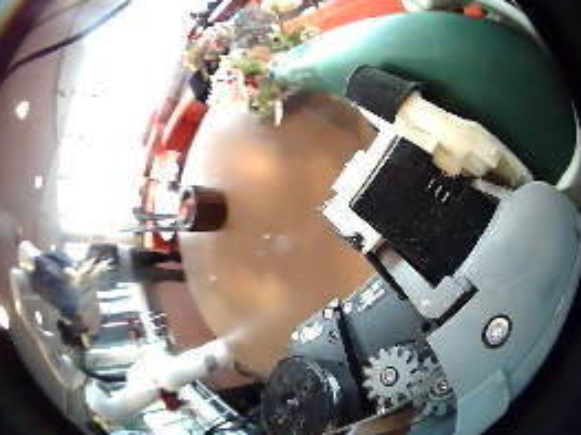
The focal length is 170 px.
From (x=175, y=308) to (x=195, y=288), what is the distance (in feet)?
10.517

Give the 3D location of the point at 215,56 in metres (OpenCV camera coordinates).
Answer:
(-0.404, -0.872, 0.595)

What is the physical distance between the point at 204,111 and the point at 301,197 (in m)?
1.406

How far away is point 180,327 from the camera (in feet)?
8.493

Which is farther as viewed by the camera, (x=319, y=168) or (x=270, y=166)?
(x=270, y=166)

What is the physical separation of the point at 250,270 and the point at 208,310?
287 mm

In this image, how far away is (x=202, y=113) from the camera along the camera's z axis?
3.735 ft

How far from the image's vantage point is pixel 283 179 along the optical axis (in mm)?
309

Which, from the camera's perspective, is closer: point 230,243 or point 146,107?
point 230,243

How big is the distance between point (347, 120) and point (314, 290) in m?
0.287

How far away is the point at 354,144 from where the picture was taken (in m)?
0.232

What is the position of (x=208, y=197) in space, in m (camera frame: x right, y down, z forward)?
(-0.196, -0.045, 0.370)

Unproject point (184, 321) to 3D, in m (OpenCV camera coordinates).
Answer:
(-1.847, 1.917, 2.385)

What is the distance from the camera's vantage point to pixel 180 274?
1516 millimetres

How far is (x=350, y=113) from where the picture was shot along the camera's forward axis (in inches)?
9.12

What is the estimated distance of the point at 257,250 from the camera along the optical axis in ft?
1.141

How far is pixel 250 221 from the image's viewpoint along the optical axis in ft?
1.179

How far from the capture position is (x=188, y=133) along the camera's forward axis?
1295mm

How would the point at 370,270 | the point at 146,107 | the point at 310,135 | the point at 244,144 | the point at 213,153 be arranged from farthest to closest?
the point at 146,107
the point at 213,153
the point at 244,144
the point at 310,135
the point at 370,270

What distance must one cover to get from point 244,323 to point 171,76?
5.259 m

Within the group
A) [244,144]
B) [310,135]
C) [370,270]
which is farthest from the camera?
[244,144]

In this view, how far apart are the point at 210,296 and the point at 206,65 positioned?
1179mm
